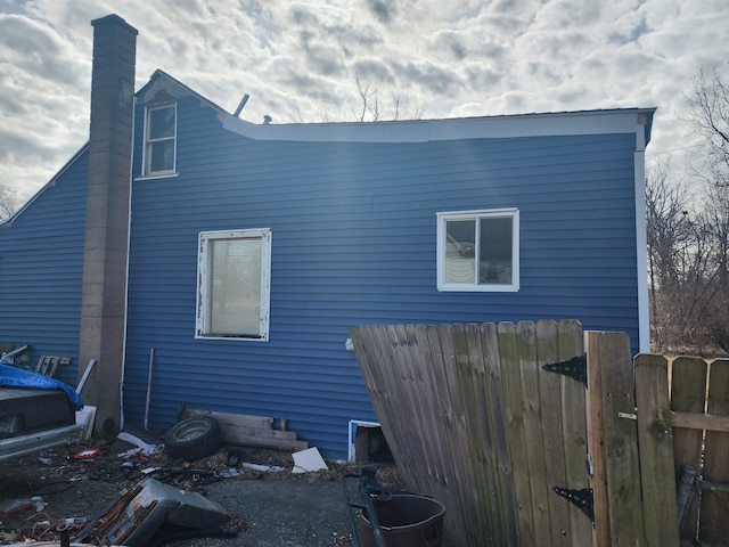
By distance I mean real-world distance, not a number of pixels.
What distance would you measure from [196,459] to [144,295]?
298 cm

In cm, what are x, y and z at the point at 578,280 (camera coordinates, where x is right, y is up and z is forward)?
(255, -9, 566)

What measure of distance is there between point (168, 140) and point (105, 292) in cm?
276

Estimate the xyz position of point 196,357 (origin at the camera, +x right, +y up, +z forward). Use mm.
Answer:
(-2628, -1309, 7414)

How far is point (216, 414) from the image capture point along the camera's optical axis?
7.14m

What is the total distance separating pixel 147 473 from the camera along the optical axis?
5.76 m

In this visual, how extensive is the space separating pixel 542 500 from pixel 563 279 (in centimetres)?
369

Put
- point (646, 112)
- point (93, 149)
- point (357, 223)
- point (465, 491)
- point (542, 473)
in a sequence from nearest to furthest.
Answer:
1. point (542, 473)
2. point (465, 491)
3. point (646, 112)
4. point (357, 223)
5. point (93, 149)

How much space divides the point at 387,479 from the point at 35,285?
7556mm

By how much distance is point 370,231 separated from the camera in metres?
6.52

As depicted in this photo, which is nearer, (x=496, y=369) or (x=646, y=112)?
(x=496, y=369)

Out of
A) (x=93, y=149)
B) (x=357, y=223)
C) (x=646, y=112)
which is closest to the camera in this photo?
(x=646, y=112)

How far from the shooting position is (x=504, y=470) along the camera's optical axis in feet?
9.09

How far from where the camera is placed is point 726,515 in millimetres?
1951

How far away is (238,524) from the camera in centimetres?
441

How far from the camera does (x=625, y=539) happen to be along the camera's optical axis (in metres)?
2.05

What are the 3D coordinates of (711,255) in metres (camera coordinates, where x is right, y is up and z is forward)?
(15.08, 0.77, 20.61)

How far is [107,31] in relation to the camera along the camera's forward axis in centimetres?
813

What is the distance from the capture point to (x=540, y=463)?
250 centimetres

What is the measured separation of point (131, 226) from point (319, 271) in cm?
371

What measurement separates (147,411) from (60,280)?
10.3 feet

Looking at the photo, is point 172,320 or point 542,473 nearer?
point 542,473

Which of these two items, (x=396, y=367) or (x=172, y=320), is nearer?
(x=396, y=367)
